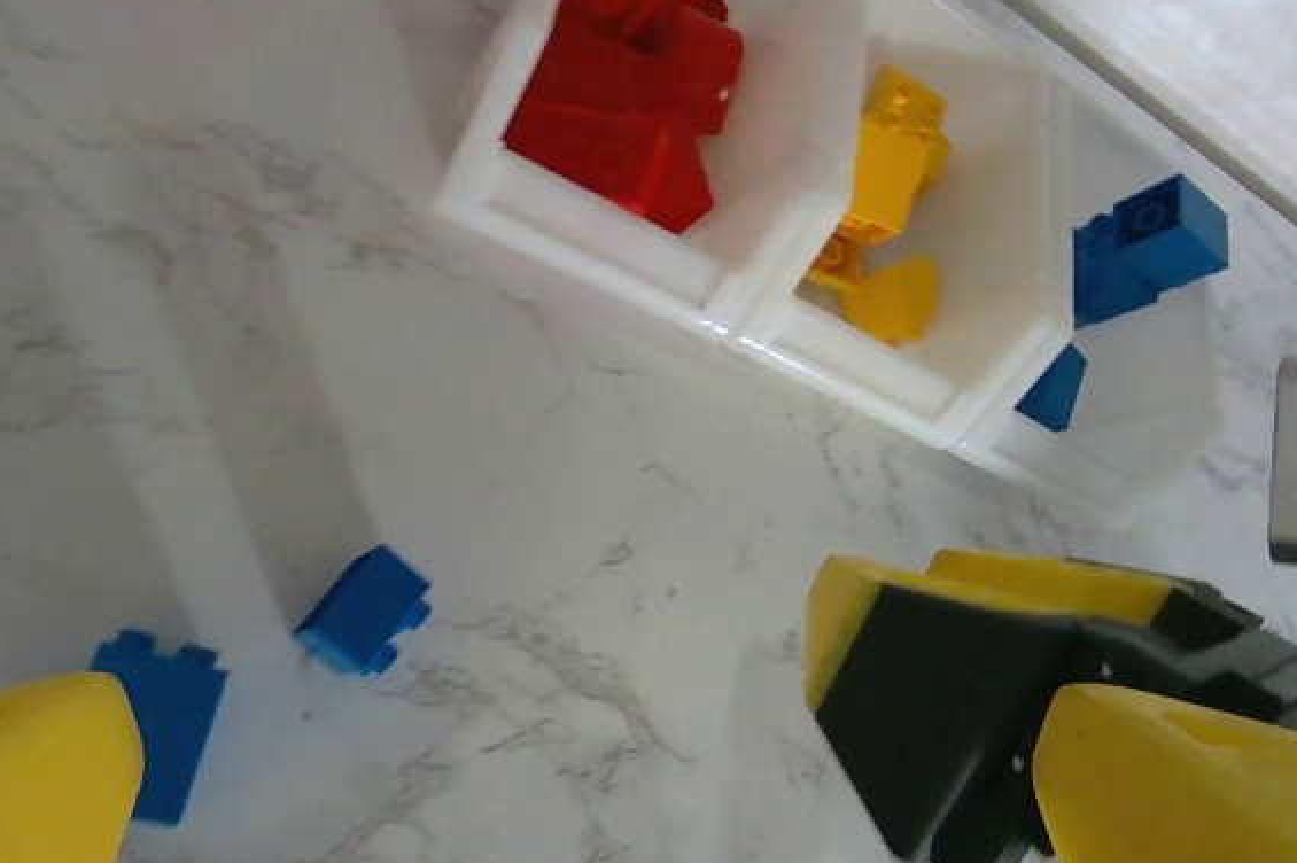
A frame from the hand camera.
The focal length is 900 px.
Once the picture is rotated 180 degrees, which would have the larger top-origin y pixel value, the blue brick at <1057, 414> or the blue lego at <375, 604>?
Options: the blue brick | the blue lego
-> the blue brick
Which edge should a side-to-side scan start from, right or left, if the blue lego at <375, 604> is meant to come ahead of the blue brick at <1057, 414>?
Options: left | right
-> left
If the arm adds an item to the right end of the row formed by the blue brick at <1057, 414> and the blue lego at <375, 604>, which one does it go next to, the blue brick at <1057, 414> or the blue lego at <375, 604>?
Options: the blue lego | the blue brick
-> the blue brick
